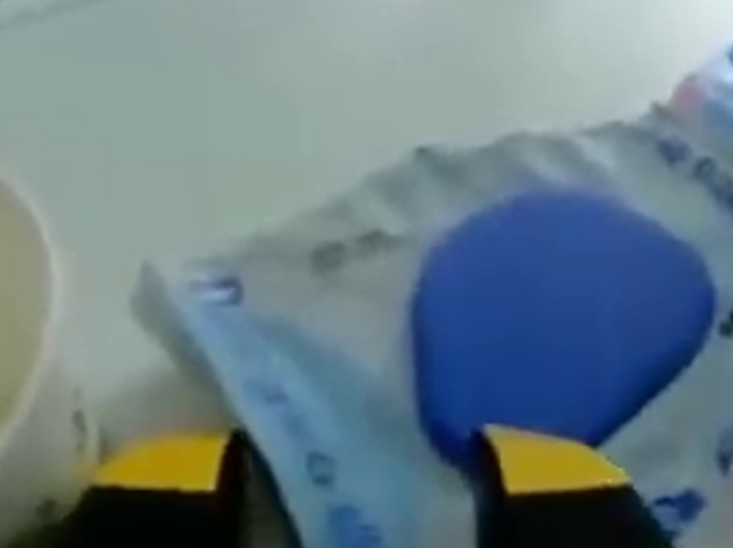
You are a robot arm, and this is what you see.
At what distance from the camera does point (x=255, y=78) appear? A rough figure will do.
227 millimetres

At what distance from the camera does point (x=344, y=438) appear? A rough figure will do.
131 millimetres

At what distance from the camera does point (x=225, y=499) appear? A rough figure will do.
96 millimetres

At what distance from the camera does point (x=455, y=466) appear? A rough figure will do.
135 millimetres

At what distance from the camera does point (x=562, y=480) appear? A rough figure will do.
100 millimetres

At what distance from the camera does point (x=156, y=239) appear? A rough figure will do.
175 millimetres

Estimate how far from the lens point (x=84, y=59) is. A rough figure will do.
226 millimetres

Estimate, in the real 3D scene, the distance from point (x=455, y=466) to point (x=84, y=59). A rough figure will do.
222 millimetres

